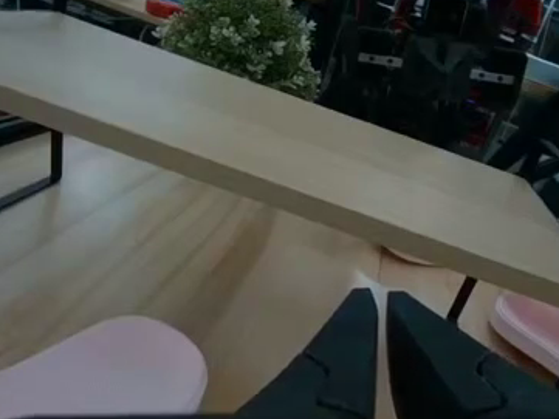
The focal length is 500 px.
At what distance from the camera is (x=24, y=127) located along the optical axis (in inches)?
21.58

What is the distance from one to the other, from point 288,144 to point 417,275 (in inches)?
10.82

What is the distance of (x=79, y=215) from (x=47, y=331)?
0.147m

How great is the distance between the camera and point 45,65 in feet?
0.952

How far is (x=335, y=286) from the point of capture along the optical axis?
0.440m

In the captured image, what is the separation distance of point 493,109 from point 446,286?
210mm

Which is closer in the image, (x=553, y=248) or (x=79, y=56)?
(x=553, y=248)

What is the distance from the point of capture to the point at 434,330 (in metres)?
0.080

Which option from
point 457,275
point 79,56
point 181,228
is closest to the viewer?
point 79,56

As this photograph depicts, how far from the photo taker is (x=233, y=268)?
426mm

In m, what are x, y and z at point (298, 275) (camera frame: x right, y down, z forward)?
(0.017, 0.059, 0.441)

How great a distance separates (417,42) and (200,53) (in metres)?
0.231

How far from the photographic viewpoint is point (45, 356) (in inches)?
10.23

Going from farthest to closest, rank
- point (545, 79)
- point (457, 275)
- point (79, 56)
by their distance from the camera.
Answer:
point (545, 79) > point (457, 275) > point (79, 56)

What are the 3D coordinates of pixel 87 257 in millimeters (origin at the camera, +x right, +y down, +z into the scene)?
(-142, 36, 390)

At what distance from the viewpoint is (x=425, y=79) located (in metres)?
0.528

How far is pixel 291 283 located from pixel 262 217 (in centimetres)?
11.8

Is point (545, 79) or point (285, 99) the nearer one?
point (285, 99)

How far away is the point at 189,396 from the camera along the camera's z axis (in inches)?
10.05

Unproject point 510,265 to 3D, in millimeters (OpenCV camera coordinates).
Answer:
(104, 25, 214)

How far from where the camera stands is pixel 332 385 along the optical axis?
0.063m

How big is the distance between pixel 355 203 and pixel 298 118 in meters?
0.131

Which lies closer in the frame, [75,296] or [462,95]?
[75,296]
